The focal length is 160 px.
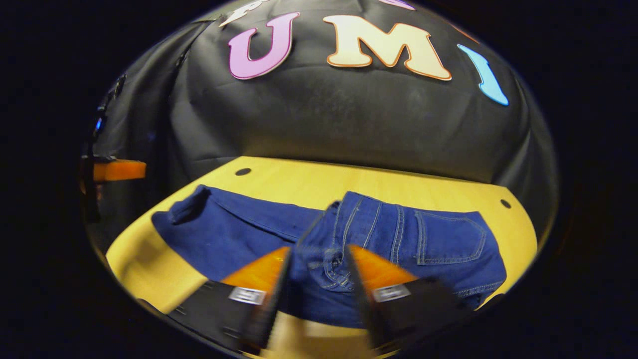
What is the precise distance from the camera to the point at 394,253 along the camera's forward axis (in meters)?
0.167

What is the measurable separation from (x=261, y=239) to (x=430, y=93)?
0.576 m

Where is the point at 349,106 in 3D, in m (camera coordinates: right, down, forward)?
(0.084, -0.252, 0.404)

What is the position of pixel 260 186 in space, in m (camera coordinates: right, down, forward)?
(-0.159, 0.009, 0.404)

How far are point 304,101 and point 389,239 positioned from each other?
0.461 meters

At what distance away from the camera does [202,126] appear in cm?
56.6

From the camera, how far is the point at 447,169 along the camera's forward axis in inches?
16.38

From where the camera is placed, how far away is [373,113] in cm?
39.6

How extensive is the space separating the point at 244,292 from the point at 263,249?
0.164m

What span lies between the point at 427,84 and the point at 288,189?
527 millimetres

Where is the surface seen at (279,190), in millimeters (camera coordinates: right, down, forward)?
(-101, 20, 387)

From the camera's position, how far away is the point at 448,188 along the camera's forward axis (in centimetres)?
37.4

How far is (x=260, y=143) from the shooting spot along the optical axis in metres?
0.560

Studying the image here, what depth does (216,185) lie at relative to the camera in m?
0.413

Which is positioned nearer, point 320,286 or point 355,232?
point 320,286

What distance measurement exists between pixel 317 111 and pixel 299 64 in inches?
7.74

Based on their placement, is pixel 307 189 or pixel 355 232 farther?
pixel 307 189

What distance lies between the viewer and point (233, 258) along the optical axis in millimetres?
181

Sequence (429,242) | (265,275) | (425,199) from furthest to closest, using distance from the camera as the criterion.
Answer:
(425,199) > (429,242) > (265,275)

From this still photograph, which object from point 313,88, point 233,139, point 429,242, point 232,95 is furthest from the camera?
point 233,139

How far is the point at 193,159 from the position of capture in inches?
24.31

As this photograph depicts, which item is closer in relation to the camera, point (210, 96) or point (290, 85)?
point (290, 85)

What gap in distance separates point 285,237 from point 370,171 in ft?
1.165
